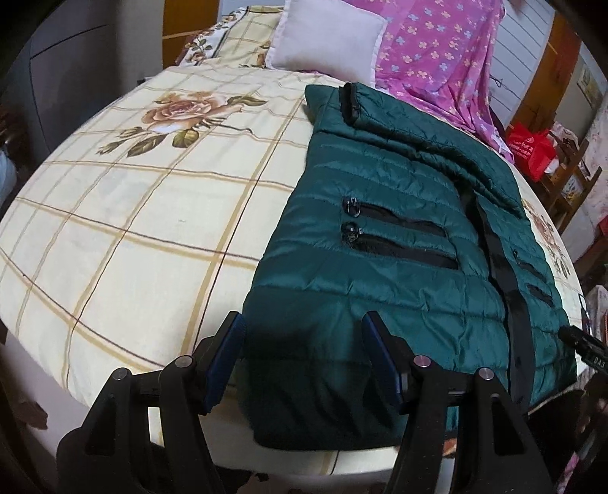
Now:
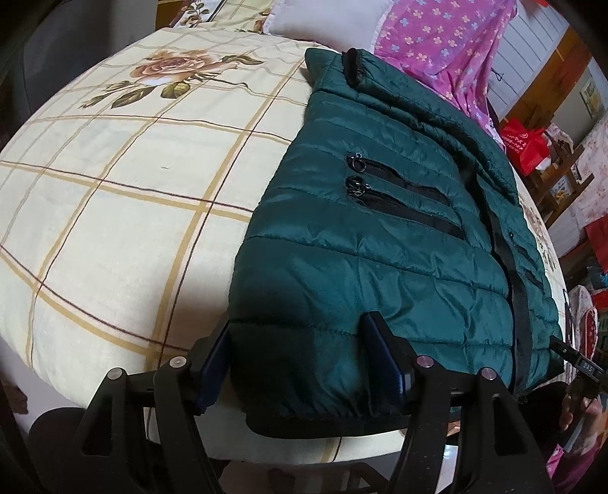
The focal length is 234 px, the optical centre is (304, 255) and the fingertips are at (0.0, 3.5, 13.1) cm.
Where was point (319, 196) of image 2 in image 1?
[314, 246]
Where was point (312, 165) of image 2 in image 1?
[308, 216]
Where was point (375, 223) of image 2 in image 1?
[365, 265]
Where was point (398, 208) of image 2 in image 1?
[390, 248]
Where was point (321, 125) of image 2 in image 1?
[318, 171]
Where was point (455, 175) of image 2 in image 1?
[453, 202]
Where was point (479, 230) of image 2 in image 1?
[475, 257]
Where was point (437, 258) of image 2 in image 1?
[426, 293]
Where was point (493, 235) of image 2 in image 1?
[491, 260]
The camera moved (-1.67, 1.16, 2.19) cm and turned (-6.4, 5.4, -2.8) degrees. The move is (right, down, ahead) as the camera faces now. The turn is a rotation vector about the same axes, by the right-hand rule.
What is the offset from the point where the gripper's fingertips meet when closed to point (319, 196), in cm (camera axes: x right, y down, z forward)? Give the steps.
Same point in image 1: (314, 246)
Lens distortion: small
Without the rotation = (314, 246) rotated by (6.4, -5.4, 2.8) degrees = (293, 220)
Shift in x = 293 − 319 = -26 px
Pixels from centre = 293 − 304 = -11 px
Depth = (focal length × move right − pixels from centre × move ahead) / shift = (234 × (-1.67) − (-11) × 2.19) / (-26) = (-390.78 − (-24.09)) / (-26) = -366.69 / (-26) = 14.1 cm
Right of the camera = (x − centre x) × depth / focal length = (319 − 304) × 14.1 / 234 = 0.9 cm
Down from the camera = (y − centre y) × depth / focal length = (196 − 255) × 14.1 / 234 = -3.6 cm
From the fingertips = (right, down, depth) − fingertips = (0.9, -3.6, 14.1) − (0.0, 3.5, 13.1) = (0.9, -7.1, 1.0) cm
Between the fingers? no
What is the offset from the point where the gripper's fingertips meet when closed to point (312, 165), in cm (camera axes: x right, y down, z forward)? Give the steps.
Same point in image 1: (308, 216)
Lens distortion: small
Without the rotation = (308, 216) rotated by (6.4, -5.4, 2.8) degrees = (288, 188)
Shift in x = 288 − 312 = -24 px
Pixels from centre = 288 − 304 = -16 px
Depth = (focal length × move right − pixels from centre × move ahead) / shift = (234 × (-1.67) − (-16) × 2.19) / (-24) = (-390.78 − (-35.04)) / (-24) = -355.74 / (-24) = 14.8 cm
Right of the camera ≈ 0.5 cm
Down from the camera ≈ -6.0 cm
From the fingertips = (right, down, depth) − fingertips = (0.5, -6.0, 14.8) − (0.0, 3.5, 13.1) = (0.5, -9.5, 1.7) cm
Between the fingers? no
